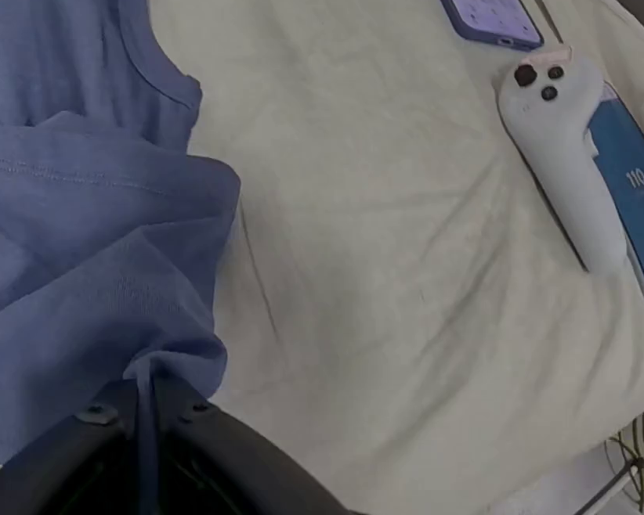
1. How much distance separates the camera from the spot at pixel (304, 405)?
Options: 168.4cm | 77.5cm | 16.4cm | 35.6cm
16.4cm
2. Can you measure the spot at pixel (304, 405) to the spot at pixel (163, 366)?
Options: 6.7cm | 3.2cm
6.7cm
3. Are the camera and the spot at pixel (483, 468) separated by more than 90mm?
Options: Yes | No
Yes
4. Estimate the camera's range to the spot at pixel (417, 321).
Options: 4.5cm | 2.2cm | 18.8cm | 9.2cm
18.8cm
